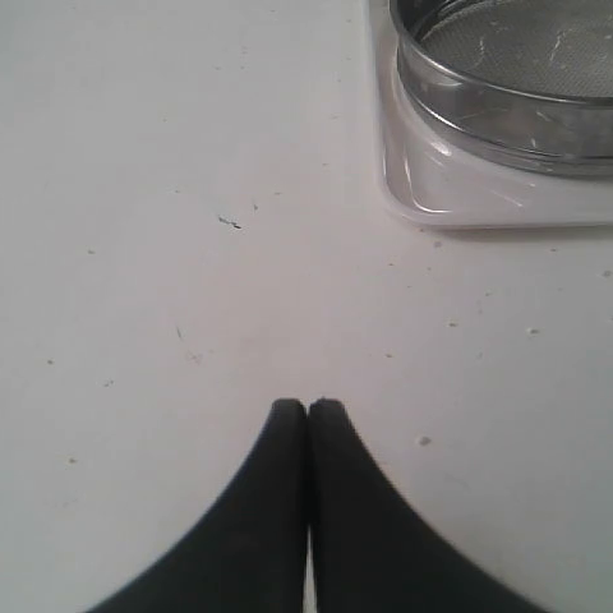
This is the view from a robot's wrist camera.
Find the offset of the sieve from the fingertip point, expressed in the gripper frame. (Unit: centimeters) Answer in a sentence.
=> The displacement from the fingertips to the sieve in the end-effector frame is 9.3 cm right, 5.2 cm up and 19.8 cm forward.
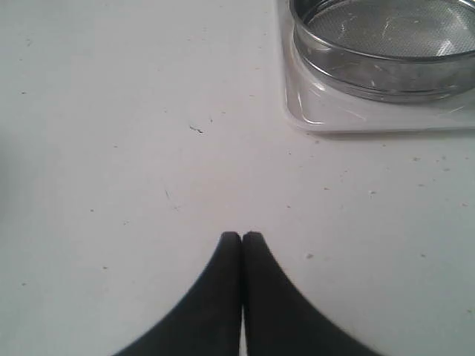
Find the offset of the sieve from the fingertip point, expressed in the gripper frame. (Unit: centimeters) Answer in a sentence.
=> The displacement from the fingertips to the sieve in the end-effector frame is 9.7 cm right, 4.2 cm up and 20.4 cm forward.
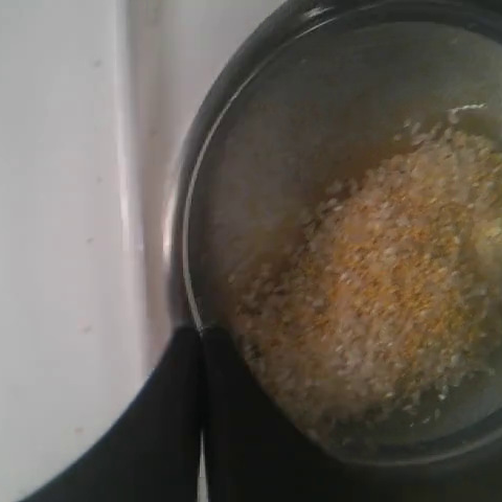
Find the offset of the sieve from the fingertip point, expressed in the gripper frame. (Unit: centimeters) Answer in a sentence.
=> The displacement from the fingertips to the sieve in the end-effector frame is 4.7 cm right, 4.0 cm up and 12.7 cm forward.
